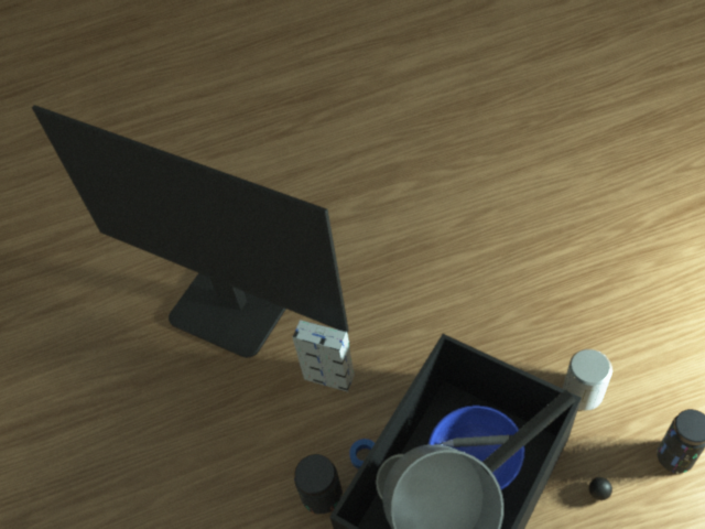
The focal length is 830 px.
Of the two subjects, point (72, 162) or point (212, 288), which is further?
point (212, 288)

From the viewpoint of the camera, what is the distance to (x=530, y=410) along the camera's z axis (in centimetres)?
151.0

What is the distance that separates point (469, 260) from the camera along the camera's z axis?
1.774m

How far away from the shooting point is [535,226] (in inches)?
71.30

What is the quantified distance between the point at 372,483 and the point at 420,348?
32.2 centimetres

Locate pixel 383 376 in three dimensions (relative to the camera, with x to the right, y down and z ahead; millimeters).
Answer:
(62, 219, 1634)

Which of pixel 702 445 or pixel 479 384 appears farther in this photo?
pixel 479 384

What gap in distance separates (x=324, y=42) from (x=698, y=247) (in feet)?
3.545

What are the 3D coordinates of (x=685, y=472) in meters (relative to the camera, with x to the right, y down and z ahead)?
(0.585, 0.365, 1.468)

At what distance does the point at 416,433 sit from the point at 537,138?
0.795 meters

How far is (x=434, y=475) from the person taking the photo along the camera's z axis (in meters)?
1.330

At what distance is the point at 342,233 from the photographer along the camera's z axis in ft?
6.056

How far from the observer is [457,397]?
159.2cm

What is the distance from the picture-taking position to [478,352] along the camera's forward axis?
1.456m

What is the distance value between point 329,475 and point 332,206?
2.238 feet

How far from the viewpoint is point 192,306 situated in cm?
175.5

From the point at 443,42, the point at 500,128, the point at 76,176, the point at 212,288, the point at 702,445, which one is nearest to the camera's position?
the point at 702,445

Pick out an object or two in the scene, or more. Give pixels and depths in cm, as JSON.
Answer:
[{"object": "box", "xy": [324, 355], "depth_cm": 152.4}, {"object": "jar", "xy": [317, 484], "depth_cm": 141.0}, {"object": "ball", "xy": [600, 488], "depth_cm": 143.3}, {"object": "can", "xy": [588, 377], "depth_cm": 147.6}]
